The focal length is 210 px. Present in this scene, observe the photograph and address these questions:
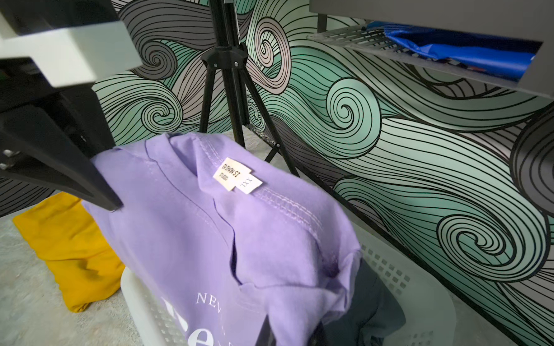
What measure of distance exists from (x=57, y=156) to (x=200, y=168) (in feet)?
0.277

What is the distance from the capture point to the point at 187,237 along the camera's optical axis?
157mm

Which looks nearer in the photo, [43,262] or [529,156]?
[529,156]

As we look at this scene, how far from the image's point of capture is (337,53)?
385mm

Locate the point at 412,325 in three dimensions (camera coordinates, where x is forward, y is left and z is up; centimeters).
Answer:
(26.7, -17.6, -18.4)

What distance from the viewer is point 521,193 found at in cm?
26.3

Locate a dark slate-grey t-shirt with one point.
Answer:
(367, 315)

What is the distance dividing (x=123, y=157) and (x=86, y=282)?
316 millimetres

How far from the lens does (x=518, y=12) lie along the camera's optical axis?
0.109 metres

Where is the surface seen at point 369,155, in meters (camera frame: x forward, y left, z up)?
(0.424, -0.193, 0.033)

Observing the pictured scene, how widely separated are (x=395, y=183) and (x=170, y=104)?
0.623m

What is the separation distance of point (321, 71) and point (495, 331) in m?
0.522

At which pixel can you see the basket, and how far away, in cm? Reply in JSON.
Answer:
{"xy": [415, 291], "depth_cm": 29.1}

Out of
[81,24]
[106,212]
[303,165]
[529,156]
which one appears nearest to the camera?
[81,24]

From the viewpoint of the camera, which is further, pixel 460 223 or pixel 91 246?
pixel 91 246

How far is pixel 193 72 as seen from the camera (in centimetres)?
59.6

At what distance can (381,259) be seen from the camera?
330mm

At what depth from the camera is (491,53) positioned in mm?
138

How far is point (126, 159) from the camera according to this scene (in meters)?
0.177
